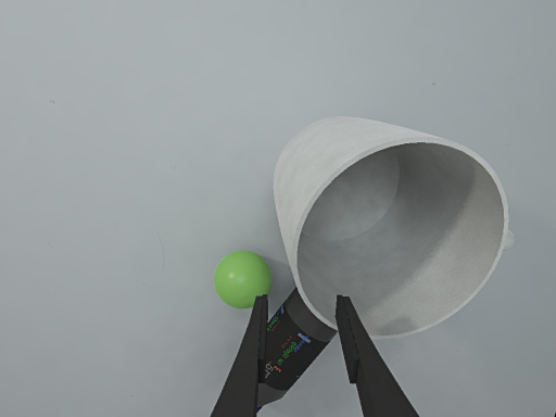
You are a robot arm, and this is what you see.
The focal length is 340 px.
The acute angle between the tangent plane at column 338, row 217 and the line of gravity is 90°.
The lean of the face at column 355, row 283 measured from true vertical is 2°.
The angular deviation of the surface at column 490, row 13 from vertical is 90°.
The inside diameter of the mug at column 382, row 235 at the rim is 9.3 centimetres.
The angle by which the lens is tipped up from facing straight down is 23°.
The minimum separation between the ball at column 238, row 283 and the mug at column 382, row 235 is 2.6 centimetres.
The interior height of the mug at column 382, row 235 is 9.5 centimetres.
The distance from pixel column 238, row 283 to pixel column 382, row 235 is 10.4 centimetres.
